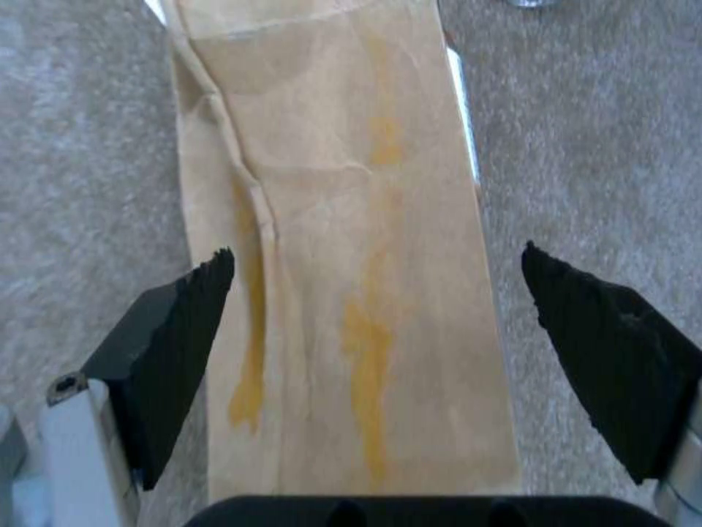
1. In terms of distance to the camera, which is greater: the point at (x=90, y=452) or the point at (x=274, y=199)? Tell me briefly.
The point at (x=274, y=199) sits farther back.
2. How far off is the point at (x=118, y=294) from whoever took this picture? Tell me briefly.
Looks like 6 inches.
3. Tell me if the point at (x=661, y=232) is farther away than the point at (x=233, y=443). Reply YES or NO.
YES
